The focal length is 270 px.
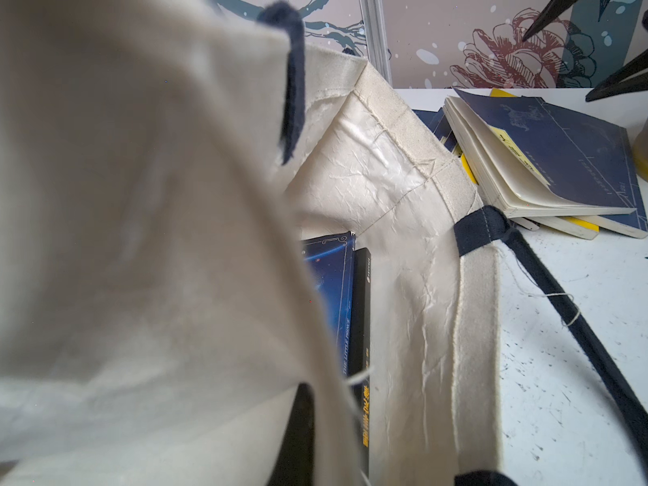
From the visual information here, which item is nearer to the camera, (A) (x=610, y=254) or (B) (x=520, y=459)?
(B) (x=520, y=459)

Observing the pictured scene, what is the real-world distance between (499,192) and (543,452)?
0.189m

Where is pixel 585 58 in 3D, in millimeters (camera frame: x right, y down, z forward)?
(477, -316, 512)

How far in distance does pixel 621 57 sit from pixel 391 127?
614mm

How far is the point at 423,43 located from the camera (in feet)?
2.239

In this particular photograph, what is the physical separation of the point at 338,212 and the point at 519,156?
225 mm

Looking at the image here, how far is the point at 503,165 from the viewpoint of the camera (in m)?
0.273

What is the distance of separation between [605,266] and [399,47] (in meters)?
0.696

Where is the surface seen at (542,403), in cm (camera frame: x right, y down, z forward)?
(16.1, 11.1, 21.0)

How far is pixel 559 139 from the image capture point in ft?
1.089

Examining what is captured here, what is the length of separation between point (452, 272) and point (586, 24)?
63.2 centimetres

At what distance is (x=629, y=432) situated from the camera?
18.9 centimetres

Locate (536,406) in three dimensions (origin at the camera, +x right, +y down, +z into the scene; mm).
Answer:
(156, 113, 210)

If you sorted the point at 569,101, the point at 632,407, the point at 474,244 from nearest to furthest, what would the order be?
the point at 474,244, the point at 632,407, the point at 569,101

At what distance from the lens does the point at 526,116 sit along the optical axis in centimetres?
35.2

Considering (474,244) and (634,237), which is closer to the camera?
(474,244)

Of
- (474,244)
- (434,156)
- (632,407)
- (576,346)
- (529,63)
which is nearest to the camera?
(474,244)

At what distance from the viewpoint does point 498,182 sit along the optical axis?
0.261 metres

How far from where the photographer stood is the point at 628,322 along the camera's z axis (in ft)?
0.751

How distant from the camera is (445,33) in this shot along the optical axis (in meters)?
0.636

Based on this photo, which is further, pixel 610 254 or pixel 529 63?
pixel 529 63

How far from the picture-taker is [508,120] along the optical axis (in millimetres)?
339

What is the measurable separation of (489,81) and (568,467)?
0.697 metres
